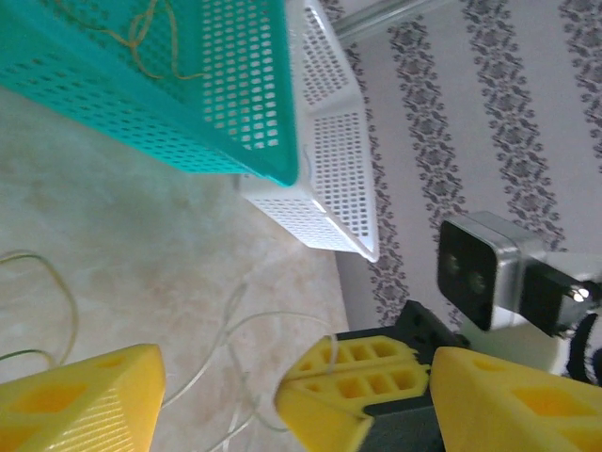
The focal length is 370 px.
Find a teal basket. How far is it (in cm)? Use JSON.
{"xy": [227, 120], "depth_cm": 37.3}
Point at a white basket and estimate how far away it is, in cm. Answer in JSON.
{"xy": [329, 211], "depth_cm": 40.1}
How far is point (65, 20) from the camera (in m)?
0.271
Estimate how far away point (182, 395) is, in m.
0.306
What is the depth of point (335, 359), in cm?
16.5
